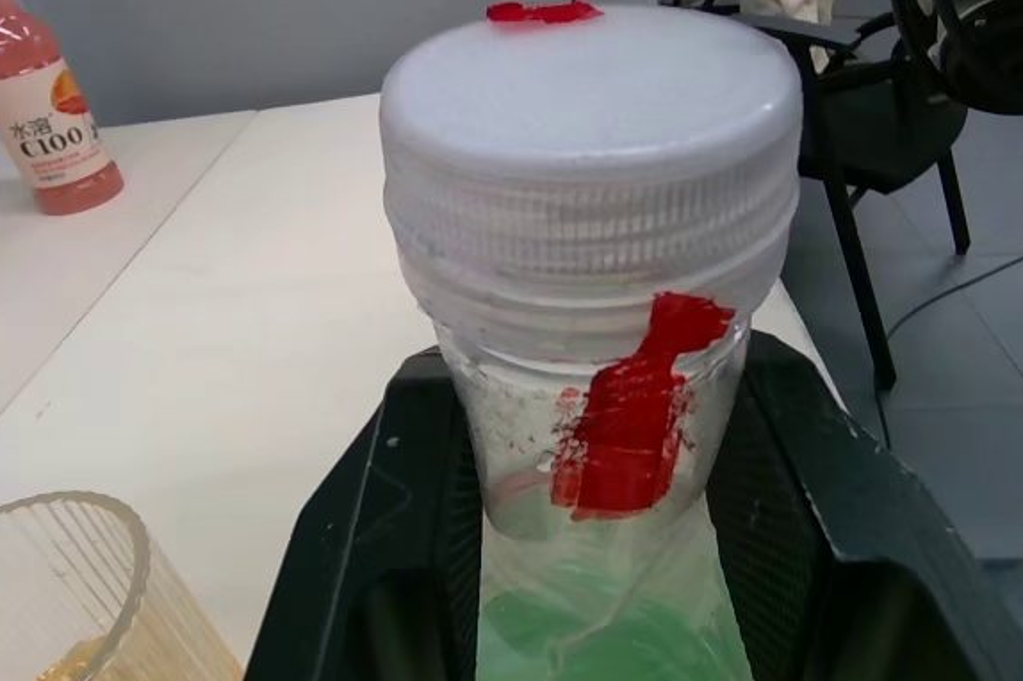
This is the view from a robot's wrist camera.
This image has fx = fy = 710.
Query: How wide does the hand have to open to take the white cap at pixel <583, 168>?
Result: Approximately 3.5 centimeters
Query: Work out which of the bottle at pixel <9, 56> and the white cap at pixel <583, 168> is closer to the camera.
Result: The white cap
